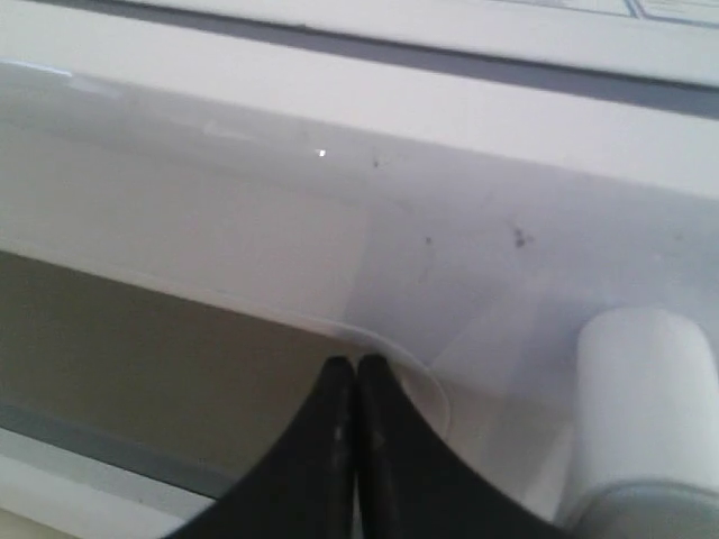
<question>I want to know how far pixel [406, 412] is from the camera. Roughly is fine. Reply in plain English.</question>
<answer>Measured from the camera, pixel [406, 412] is 0.09 m away.</answer>
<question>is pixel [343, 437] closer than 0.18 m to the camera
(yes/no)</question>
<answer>Yes.</answer>
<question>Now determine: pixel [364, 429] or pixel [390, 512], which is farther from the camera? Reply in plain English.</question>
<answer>Of the pair pixel [364, 429] and pixel [390, 512], the one farther out is pixel [364, 429].</answer>
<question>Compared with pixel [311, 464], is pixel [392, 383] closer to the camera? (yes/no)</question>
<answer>No.</answer>
